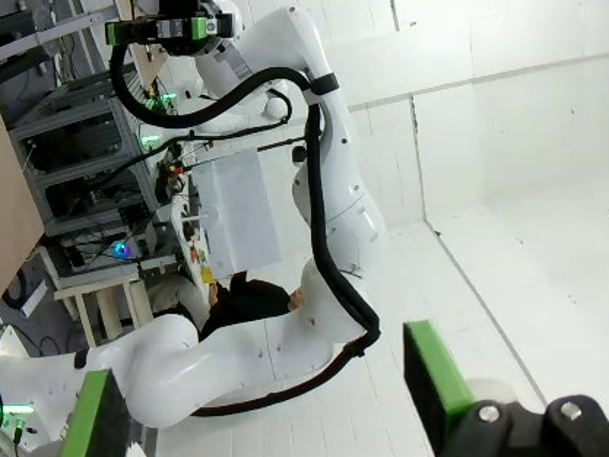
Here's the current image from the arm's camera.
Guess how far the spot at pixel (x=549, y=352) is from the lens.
I'd estimate 275.7 cm.
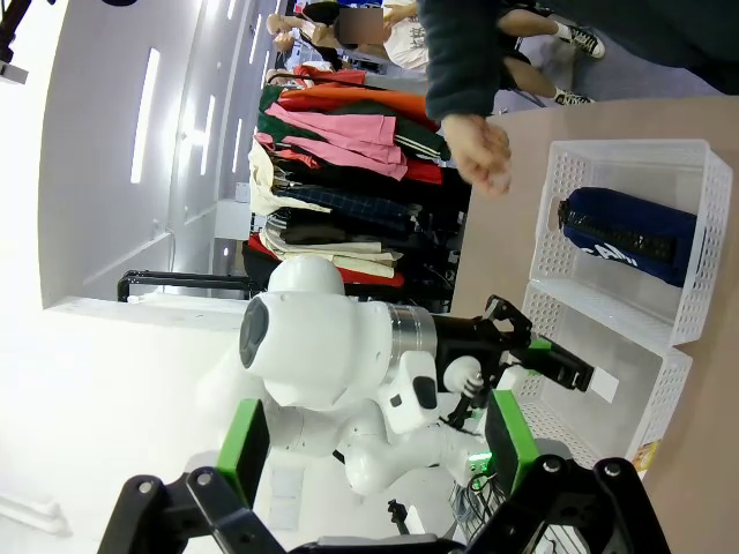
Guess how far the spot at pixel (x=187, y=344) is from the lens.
I'd estimate 183.1 cm.
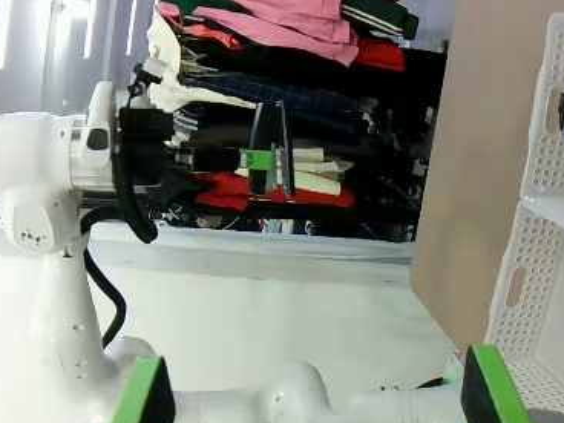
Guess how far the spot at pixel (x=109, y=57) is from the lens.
I'd estimate 558.2 cm.
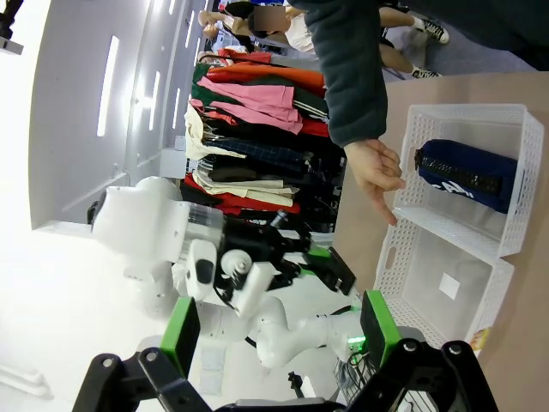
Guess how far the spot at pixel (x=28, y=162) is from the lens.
I'd estimate 170.0 cm.
